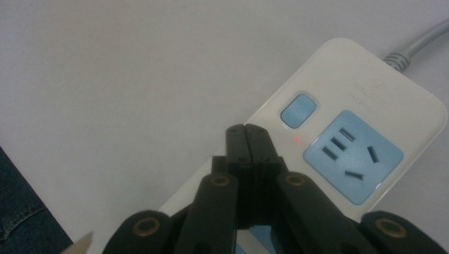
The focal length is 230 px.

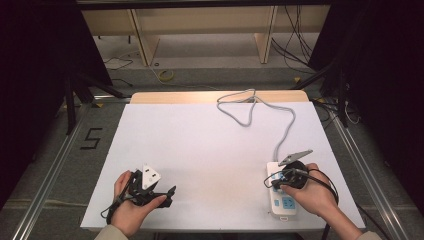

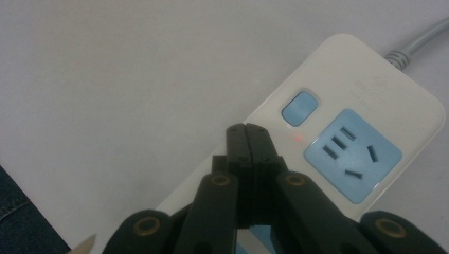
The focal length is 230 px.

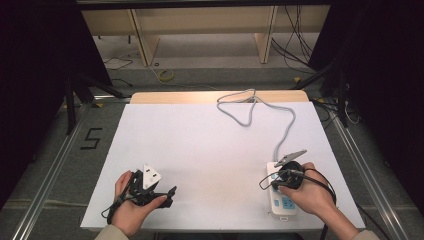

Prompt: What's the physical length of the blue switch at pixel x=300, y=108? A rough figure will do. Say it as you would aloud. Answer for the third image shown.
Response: nineteen millimetres

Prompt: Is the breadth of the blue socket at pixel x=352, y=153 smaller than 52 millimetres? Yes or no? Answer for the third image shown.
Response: yes

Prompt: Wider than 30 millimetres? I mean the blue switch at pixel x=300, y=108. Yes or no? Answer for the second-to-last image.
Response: no

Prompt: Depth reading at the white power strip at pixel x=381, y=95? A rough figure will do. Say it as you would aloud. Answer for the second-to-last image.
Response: one hundred fourteen millimetres

